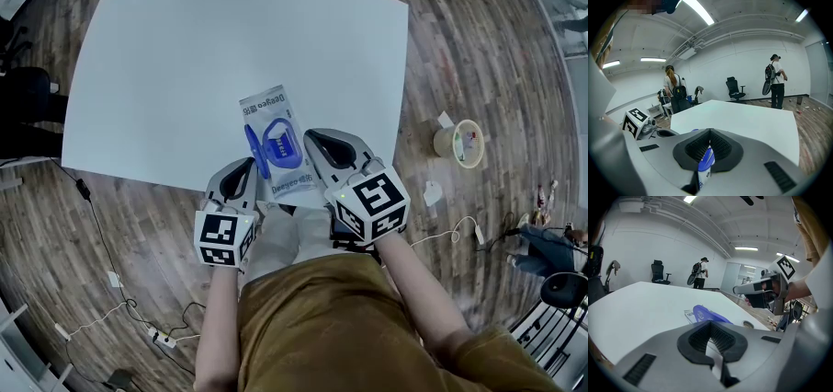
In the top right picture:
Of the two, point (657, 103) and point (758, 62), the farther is point (657, 103).
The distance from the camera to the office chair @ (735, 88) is 2.22 meters.
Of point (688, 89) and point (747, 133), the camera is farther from point (688, 89).
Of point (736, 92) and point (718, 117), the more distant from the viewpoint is point (736, 92).
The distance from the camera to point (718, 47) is 2.00 meters.
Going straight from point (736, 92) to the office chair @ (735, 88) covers 0.17 meters.
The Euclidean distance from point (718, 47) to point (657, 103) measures 4.32 meters.
